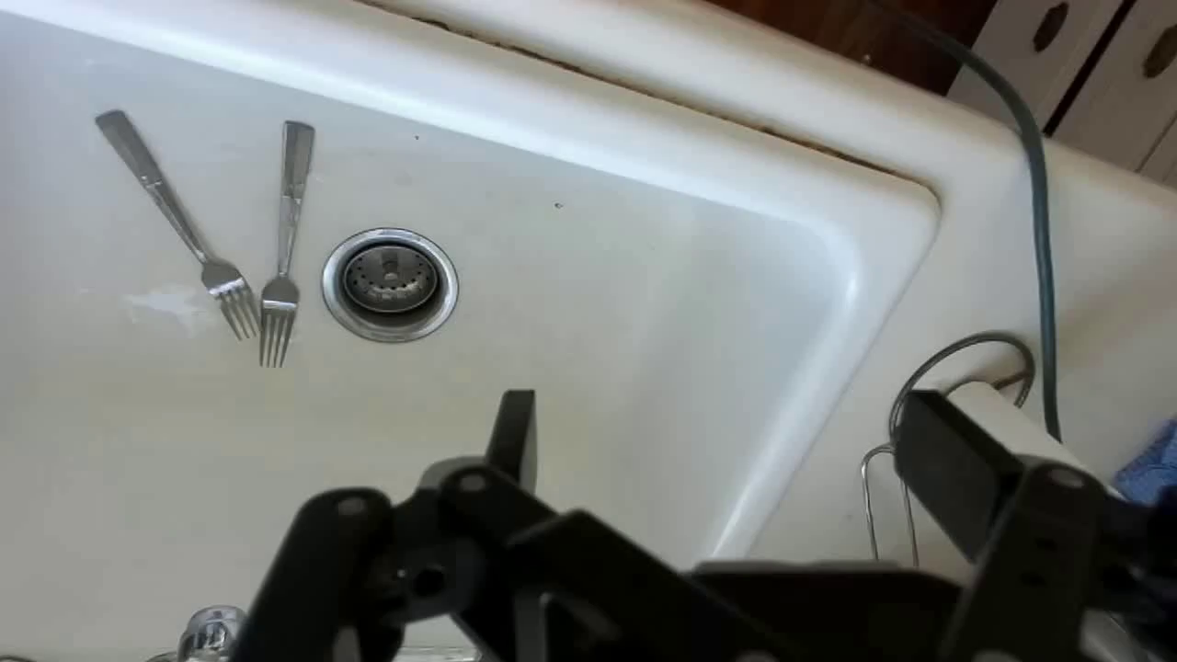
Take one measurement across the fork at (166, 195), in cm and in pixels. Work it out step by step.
True span: about 19.1 cm
Edges: (111, 111), (256, 331)
Apparent span = sqrt((256 - 111)^2 + (331 - 111)^2) = 263 px
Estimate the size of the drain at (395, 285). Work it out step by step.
True span: about 11.3 cm
Edges: (322, 285), (457, 285)
Apparent span = 457 - 322 = 135 px
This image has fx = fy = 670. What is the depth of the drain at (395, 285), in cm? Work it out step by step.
Distance = focal length * true span / apparent span = 670 * 11.3 / 135 = 56.1 cm
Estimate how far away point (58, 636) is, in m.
0.656
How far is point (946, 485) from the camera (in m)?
0.139
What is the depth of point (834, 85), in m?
0.389
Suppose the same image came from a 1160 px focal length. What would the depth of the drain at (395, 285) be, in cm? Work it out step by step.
Distance = focal length * true span / apparent span = 1160 * 11.3 / 135 = 97.1 cm
